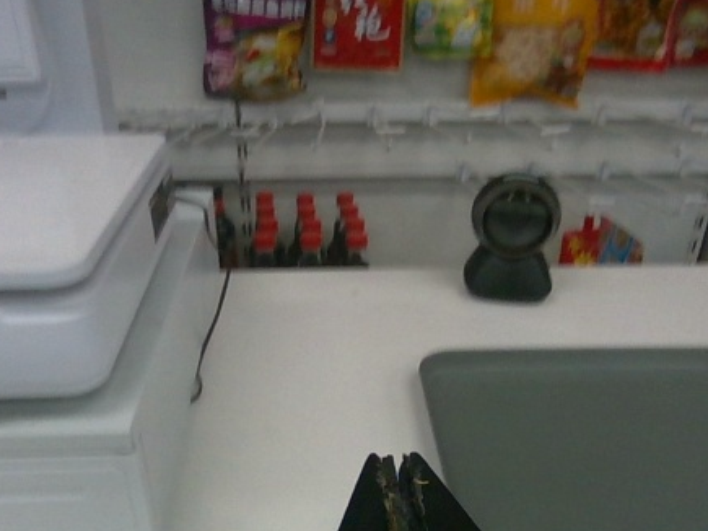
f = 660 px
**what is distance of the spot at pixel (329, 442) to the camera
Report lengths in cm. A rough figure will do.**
~49 centimetres

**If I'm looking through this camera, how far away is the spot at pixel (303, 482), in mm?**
~450 millimetres

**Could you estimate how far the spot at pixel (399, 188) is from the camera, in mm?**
~1218 millimetres

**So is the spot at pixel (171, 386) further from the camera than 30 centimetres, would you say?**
Yes

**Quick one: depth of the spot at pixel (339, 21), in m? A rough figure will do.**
~1.07 metres

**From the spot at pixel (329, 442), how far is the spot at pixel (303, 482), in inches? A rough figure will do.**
~2 inches

